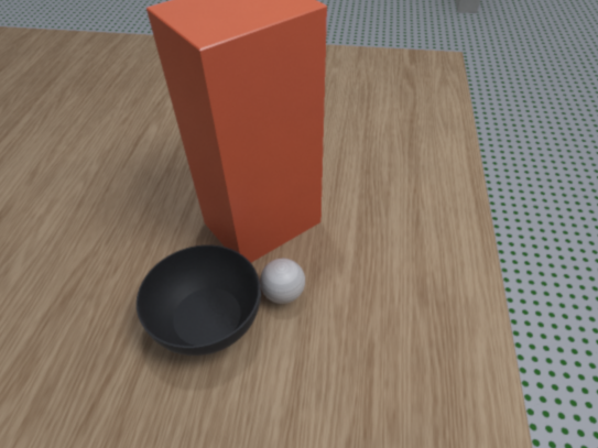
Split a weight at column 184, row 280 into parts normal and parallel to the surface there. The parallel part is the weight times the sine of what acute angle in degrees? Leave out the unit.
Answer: 49
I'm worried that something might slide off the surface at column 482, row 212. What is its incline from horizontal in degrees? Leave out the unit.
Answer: 0
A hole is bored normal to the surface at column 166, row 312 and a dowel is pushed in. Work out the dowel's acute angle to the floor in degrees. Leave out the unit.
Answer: 50
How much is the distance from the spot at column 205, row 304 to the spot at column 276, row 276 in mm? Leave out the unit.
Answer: 80
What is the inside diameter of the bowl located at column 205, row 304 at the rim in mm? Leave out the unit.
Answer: 104
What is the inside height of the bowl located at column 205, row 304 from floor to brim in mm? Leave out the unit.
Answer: 40
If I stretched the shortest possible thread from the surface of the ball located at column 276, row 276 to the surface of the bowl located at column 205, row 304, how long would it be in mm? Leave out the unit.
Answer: 3
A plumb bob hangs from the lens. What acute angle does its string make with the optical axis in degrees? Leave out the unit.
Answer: 43
